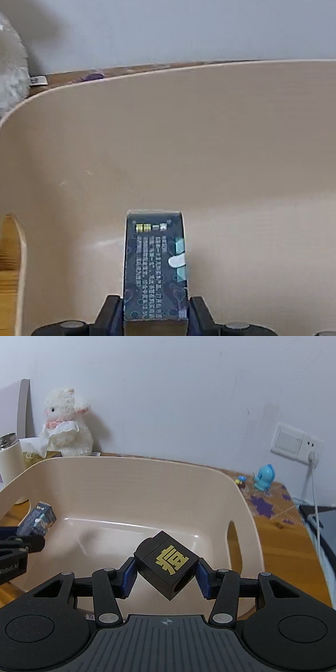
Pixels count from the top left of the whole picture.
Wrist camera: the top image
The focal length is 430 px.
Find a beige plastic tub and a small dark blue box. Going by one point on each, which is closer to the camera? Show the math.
Beige plastic tub: at (270, 104), depth: about 25.8 cm
Small dark blue box: at (155, 271), depth: about 15.0 cm
Depths: 15.0 < 25.8
Closer to the camera: small dark blue box
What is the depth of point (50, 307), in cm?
22.9
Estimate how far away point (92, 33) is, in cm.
49.9
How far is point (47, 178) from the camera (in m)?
0.252
